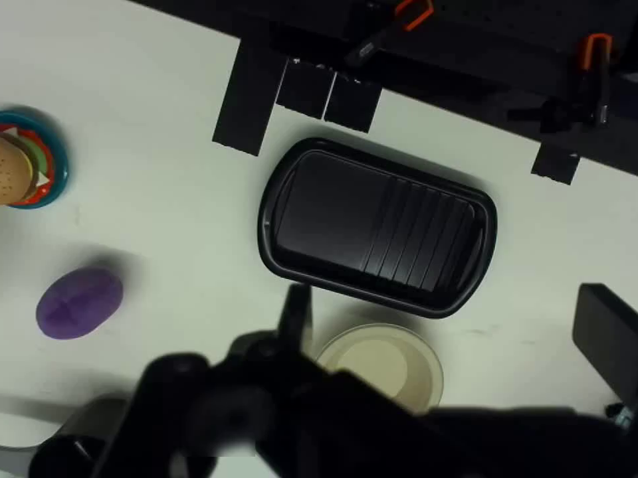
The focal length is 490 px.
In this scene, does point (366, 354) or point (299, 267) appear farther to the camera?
point (366, 354)

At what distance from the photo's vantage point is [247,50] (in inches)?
19.68

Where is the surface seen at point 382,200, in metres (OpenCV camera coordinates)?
(0.070, -0.042, 0.535)

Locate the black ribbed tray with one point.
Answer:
(377, 226)

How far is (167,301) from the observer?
1.851ft

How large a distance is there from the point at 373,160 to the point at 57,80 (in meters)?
0.326

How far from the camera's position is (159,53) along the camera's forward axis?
498 millimetres

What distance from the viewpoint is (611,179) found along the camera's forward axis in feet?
1.778

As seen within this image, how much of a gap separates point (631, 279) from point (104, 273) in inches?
23.71

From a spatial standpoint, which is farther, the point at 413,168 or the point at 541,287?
the point at 541,287

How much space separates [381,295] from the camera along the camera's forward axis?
54.3 cm

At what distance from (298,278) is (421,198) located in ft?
0.535

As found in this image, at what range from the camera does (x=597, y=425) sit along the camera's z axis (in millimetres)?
90

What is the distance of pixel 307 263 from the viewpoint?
0.547m

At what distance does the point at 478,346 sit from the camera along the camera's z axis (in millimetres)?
589

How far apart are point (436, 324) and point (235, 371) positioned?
0.498m

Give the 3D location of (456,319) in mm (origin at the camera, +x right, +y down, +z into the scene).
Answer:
(166, 98, 579)
